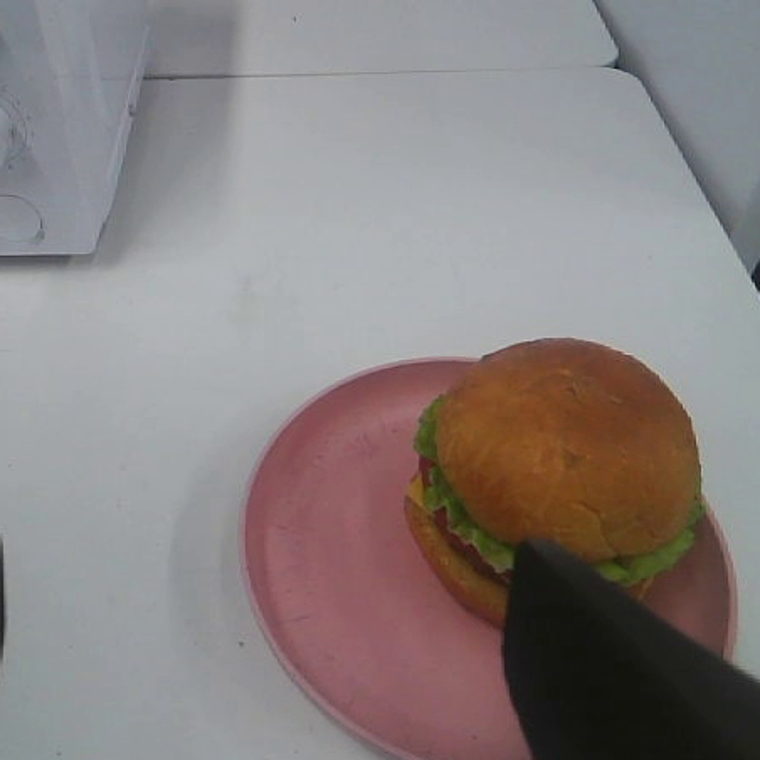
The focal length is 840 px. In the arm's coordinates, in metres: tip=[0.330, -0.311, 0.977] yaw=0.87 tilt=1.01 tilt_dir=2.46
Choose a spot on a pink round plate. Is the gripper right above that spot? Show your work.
Pink round plate: pixel (342, 557)
Going straight down, the gripper lands: below the picture
Gap right in the picture ≈ 0.033 m
Gap up in the picture ≈ 0.118 m
Picture right, in the arm's axes = (cos(yaw), sin(yaw)) = (cos(0.87), sin(0.87)) = (0.645, 0.764)
Picture up, in the arm's axes = (-sin(yaw), cos(yaw)) = (-0.764, 0.645)
Move = gap right × picture right + gap up × picture up = 0.033 × (0.645, 0.764) + 0.118 × (-0.764, 0.645) = (-0.069, 0.101) m
Goal = tip + move = (0.330, -0.311) + (-0.069, 0.101) = (0.261, -0.210) m
Distance to move = √((-0.069)² + 0.101²) = 0.122 m
Lined up (within 0.02 m)? 0.122 ≥ 0.02, so no
